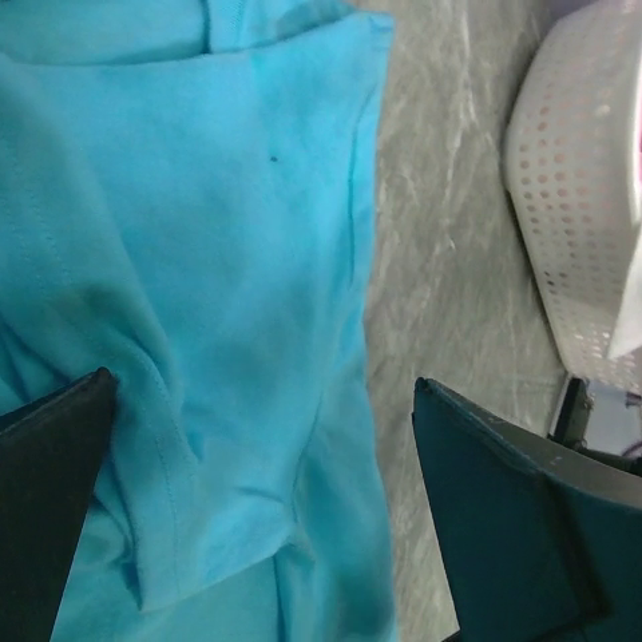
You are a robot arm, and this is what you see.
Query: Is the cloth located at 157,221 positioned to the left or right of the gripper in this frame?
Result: Left.
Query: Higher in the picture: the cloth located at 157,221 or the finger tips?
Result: The cloth located at 157,221.
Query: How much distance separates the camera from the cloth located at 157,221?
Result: 6.4in.
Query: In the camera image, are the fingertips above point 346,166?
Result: No.
